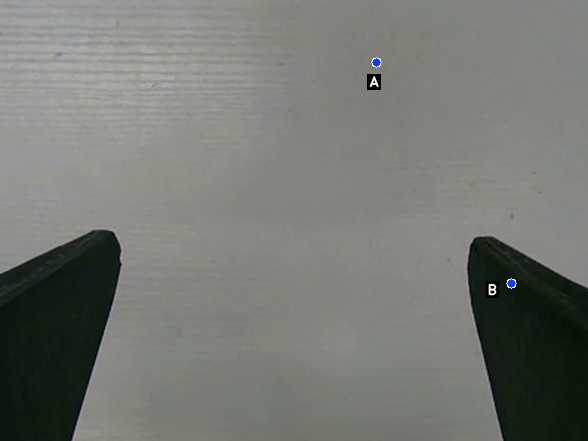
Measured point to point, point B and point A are 0.187 m apart.
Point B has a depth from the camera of 0.117 m.
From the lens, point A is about 0.280 m away.
